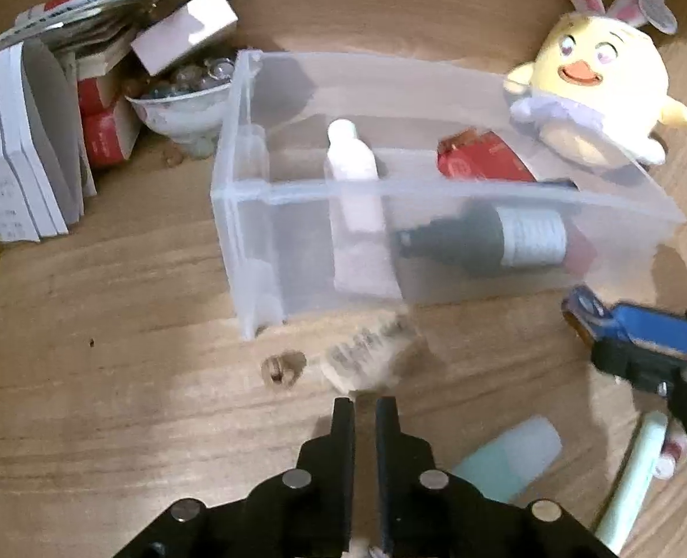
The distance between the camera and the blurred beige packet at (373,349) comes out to 15.3 cm.
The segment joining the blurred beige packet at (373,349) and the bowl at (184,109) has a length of 19.9 cm.
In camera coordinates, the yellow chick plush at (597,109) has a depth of 23.9 cm.
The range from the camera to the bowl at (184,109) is 21.0 cm.
